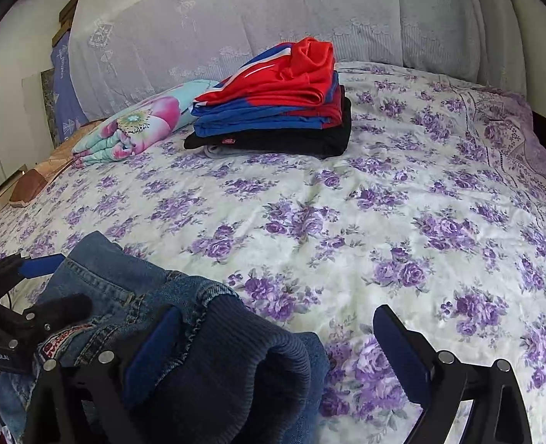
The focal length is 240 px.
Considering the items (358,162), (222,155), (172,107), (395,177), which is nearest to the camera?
(395,177)

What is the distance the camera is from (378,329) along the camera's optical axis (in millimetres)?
97

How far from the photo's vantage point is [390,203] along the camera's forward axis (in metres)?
0.23

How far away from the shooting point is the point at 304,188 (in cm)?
27.5

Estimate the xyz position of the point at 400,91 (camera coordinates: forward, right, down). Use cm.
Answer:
(44.2, 29.7, -31.9)

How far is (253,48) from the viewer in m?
0.62

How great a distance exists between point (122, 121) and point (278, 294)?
554 mm

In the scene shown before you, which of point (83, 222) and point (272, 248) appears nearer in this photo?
point (272, 248)

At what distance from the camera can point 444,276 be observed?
0.15 metres

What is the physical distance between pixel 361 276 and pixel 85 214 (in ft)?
1.38

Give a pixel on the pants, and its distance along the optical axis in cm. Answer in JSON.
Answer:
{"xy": [116, 279], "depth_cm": 12.1}

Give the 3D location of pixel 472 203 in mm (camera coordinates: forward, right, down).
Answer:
(219, 249, -30)

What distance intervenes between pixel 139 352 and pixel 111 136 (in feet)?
2.08

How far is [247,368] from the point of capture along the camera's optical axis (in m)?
0.07

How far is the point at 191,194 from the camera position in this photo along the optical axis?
0.976 feet

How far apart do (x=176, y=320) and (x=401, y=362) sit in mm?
95

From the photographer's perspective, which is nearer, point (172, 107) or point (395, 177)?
point (395, 177)

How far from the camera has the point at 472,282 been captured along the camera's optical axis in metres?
0.14
